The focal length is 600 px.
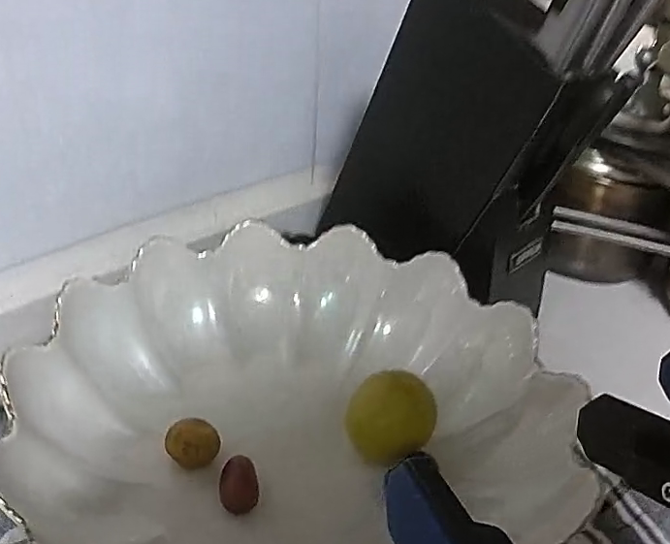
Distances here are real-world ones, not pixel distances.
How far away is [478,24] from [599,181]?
0.204 metres

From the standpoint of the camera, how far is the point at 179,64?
35.8cm

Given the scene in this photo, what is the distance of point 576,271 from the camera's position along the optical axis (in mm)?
497

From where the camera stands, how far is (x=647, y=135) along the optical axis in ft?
1.425

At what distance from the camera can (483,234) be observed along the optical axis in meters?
0.358

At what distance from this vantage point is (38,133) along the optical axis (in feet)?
1.017

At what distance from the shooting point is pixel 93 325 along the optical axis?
309 millimetres

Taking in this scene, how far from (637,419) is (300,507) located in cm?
19.1

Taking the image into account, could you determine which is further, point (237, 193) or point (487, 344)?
point (237, 193)

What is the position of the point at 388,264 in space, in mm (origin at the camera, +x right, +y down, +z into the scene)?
(34, -5, 379)

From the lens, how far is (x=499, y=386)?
0.324 m

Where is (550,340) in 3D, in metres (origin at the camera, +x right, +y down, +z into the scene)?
(0.165, 0.049, 0.429)

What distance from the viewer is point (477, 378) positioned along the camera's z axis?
335 mm

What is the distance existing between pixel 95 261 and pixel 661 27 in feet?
1.529

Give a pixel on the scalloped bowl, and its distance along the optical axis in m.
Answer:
[101,414], 0.296 m

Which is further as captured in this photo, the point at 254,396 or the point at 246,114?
the point at 246,114

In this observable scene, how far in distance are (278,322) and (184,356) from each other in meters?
0.064

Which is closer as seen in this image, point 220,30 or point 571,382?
point 571,382
